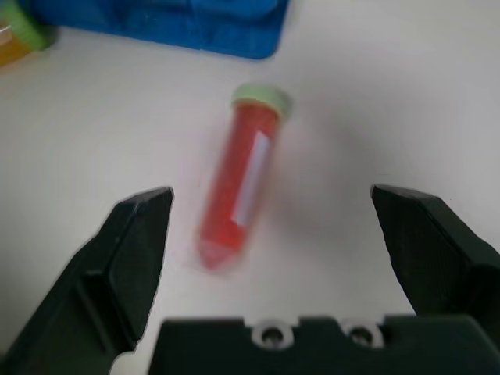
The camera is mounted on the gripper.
Question: What distance is the red tube from the camera at?
Answer: around 7.0 inches

Question: I need the width of the red tube.
Answer: around 1.1 inches

Question: How long do you think the red tube is?
Answer: around 4.6 inches

